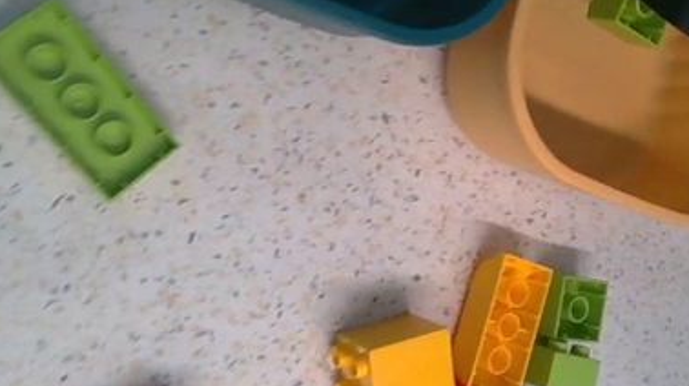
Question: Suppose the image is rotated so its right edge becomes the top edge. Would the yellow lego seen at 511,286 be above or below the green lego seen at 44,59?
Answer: Above.

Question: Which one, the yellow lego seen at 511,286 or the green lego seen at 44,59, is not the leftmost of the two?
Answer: The yellow lego.

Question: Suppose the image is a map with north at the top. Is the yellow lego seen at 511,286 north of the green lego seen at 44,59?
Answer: No.

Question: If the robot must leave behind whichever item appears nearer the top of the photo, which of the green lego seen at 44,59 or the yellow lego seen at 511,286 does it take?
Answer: The yellow lego.

